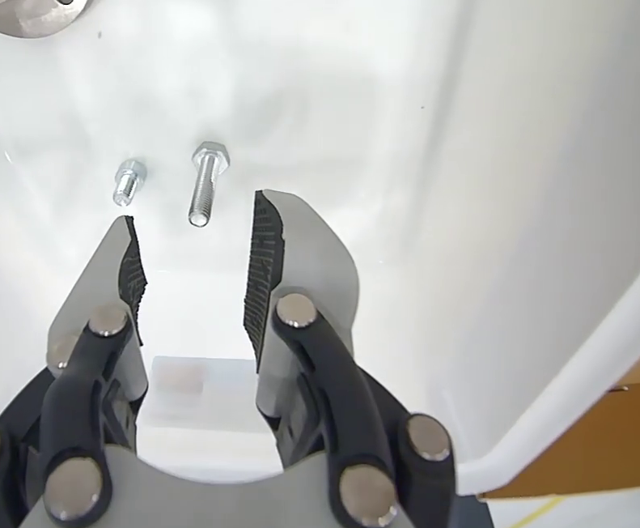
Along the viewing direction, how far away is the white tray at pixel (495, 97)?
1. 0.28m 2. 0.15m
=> 2.
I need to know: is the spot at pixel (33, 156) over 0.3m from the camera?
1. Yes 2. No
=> 2.
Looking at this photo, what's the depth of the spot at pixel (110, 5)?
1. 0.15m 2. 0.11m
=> 2.
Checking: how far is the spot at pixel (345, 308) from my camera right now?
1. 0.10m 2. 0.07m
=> 1.
